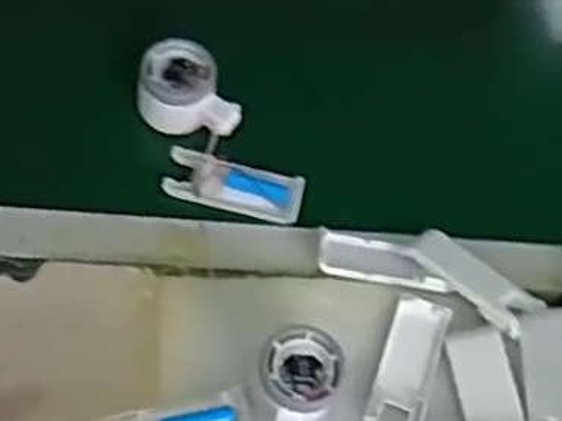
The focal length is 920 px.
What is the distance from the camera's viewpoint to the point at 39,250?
656 mm

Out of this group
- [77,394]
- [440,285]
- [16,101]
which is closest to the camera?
[77,394]

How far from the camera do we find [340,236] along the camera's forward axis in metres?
0.696

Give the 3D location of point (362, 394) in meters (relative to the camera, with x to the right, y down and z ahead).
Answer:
(0.056, 0.129, 0.643)

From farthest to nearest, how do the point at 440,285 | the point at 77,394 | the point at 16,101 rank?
the point at 16,101 > the point at 440,285 > the point at 77,394

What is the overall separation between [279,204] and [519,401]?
223 millimetres

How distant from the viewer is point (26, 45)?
1315 millimetres

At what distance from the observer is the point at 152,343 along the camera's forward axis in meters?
0.637

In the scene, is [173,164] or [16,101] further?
[16,101]

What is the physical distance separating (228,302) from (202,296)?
0.019 meters

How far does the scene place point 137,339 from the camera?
63.6 cm

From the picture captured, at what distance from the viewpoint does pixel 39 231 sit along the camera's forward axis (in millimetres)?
660

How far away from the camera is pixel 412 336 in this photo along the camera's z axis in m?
0.667

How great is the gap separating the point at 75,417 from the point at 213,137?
238mm

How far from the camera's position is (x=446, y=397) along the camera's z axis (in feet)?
2.128

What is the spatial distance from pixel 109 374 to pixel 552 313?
31.4cm

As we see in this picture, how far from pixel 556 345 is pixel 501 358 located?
0.124 feet

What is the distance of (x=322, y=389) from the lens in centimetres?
59.9

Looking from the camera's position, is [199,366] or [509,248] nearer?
[199,366]

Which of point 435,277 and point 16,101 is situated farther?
point 16,101

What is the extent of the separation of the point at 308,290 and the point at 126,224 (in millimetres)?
143

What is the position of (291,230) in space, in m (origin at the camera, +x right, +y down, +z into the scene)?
(0.007, 0.015, 0.693)

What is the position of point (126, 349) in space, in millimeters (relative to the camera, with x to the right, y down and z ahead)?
(-108, 97, 632)
